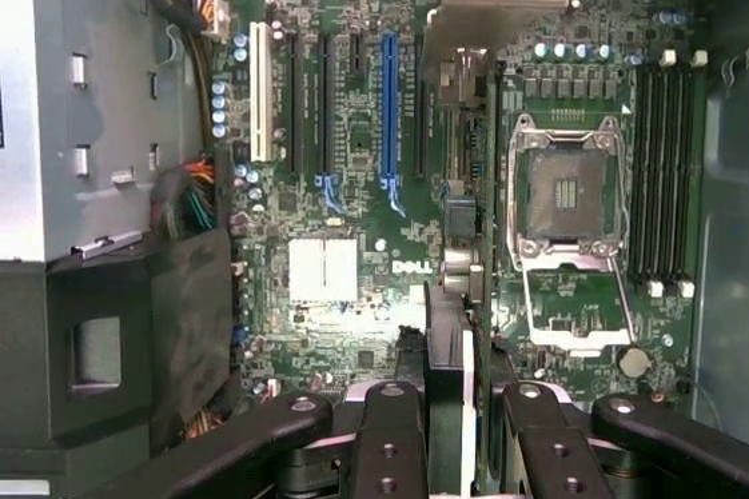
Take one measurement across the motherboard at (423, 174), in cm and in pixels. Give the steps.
Real size: about 30.3 cm
Edge pixels: (233, 177), (698, 172)
Apparent size = sqrt((698 - 233)^2 + (177 - 172)^2) = 465 px
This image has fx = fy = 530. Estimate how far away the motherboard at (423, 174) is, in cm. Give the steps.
Depth = focal length * real size / apparent size = 530 * 30.3 / 465 = 34.5 cm
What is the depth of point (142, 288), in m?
0.23
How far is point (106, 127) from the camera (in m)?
0.24
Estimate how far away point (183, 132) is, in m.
0.32
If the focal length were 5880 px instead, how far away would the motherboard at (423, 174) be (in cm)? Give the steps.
Depth = focal length * real size / apparent size = 5880 * 30.3 / 465 = 383.1 cm
